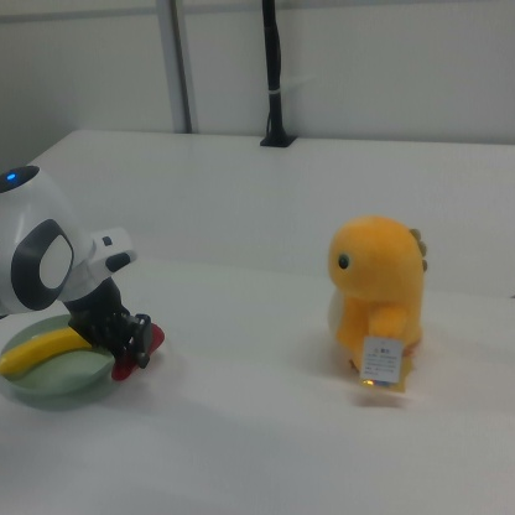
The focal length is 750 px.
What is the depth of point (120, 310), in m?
1.031
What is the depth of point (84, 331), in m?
1.100
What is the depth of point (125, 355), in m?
1.136
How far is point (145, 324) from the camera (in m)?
1.033
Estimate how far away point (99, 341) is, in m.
1.085
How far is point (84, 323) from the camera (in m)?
1.021
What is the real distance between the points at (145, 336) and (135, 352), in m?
0.042
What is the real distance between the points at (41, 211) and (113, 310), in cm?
19.2
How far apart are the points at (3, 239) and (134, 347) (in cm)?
29.2
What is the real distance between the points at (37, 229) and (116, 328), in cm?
22.8
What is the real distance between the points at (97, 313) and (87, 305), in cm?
2.1
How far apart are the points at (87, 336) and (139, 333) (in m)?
0.106
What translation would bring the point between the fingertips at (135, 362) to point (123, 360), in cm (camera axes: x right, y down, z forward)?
-1.9, -0.1, 0.5
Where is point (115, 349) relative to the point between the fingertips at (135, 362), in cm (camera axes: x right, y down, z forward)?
-2.9, -1.9, -1.1
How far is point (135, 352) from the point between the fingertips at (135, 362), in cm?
5.4
